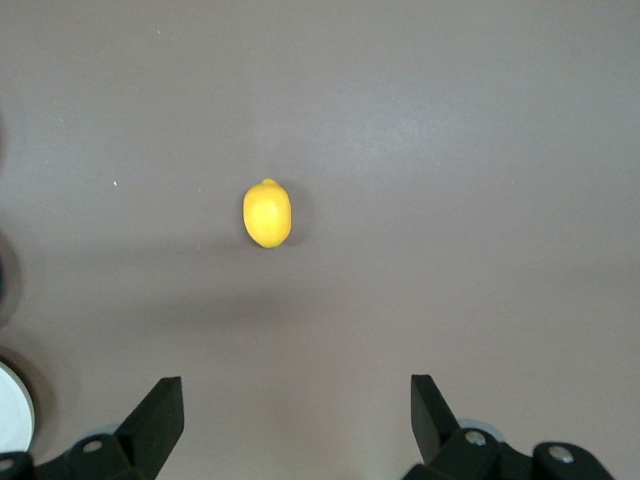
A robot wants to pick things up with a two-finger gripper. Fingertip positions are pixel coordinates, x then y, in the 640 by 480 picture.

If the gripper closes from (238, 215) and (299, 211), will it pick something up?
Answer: Yes

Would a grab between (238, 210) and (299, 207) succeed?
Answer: Yes

